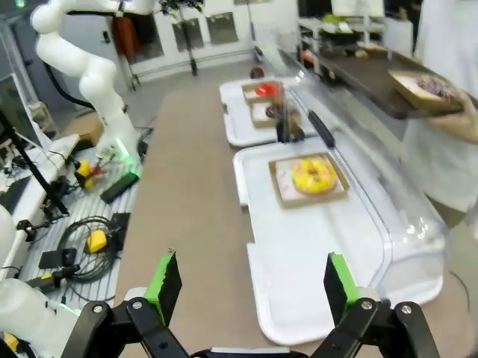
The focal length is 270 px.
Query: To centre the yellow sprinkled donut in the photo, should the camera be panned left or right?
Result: Right.
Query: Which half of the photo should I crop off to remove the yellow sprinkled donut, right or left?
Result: Right.
